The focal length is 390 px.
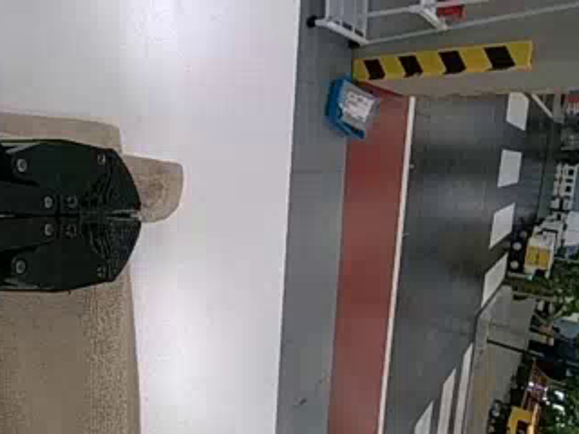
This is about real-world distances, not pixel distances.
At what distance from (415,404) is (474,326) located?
2544 millimetres

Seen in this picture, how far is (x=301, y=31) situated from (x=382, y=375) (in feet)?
8.427

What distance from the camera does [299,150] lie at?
70.56 inches

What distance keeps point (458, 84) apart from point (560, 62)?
0.589 metres

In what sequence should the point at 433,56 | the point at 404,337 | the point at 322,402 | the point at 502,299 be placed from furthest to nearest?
the point at 502,299
the point at 404,337
the point at 322,402
the point at 433,56

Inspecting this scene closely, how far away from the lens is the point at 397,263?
9.895ft

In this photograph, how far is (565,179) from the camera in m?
12.211

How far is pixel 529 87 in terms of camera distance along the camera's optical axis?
2.112 meters

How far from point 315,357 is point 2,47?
217.2cm

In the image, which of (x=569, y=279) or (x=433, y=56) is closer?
(x=433, y=56)

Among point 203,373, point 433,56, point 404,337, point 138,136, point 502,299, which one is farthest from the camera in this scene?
point 502,299

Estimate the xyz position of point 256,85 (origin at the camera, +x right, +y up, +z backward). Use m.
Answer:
(-0.032, 0.123, -0.364)

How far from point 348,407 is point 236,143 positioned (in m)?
2.694

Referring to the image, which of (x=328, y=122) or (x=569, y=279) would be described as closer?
(x=328, y=122)

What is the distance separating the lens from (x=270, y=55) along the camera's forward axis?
1.227 ft

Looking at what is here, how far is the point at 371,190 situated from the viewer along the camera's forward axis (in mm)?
2472

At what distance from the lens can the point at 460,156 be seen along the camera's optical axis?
4039 millimetres

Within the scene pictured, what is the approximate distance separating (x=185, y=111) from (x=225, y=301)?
0.178 meters

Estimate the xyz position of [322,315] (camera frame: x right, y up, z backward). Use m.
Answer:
(0.183, -0.546, -2.185)

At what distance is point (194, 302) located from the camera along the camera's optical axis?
343 millimetres

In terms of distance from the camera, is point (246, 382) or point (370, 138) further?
point (370, 138)

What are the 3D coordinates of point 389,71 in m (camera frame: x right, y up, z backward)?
(0.497, 0.726, -1.965)

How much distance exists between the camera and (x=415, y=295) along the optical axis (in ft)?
11.439
